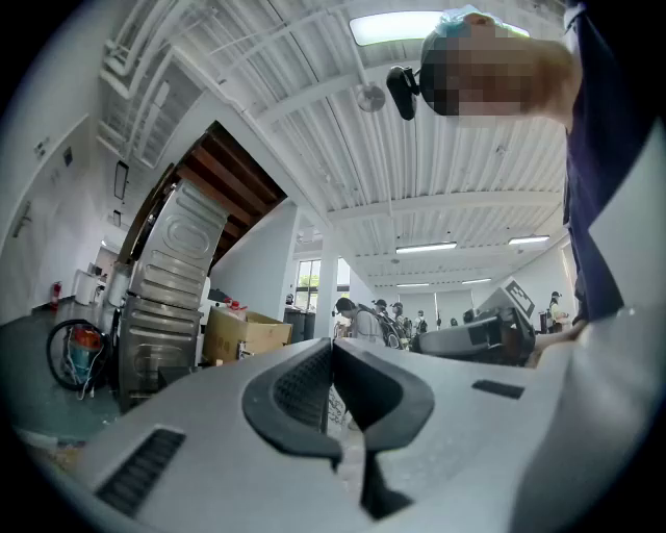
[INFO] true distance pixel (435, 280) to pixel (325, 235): 366 centimeters
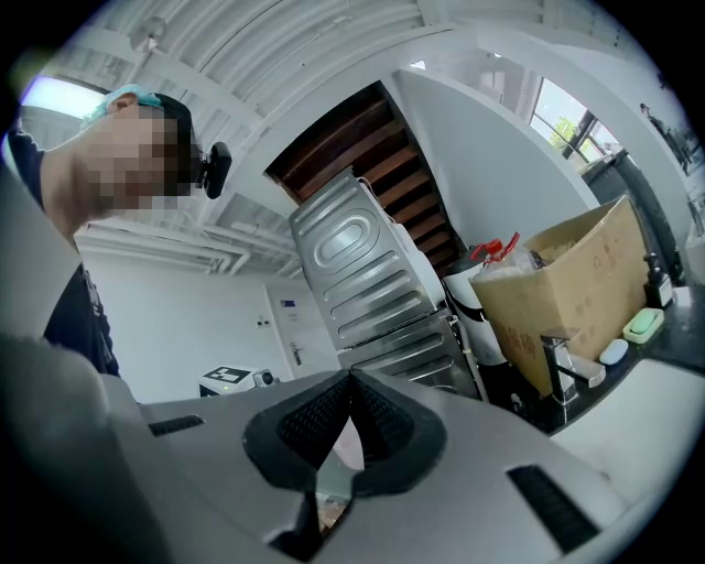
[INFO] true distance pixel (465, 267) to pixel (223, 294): 249 centimeters
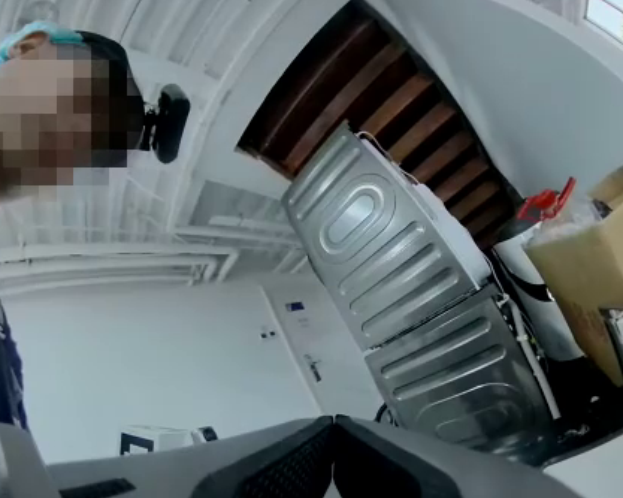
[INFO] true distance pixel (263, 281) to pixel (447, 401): 247 centimeters
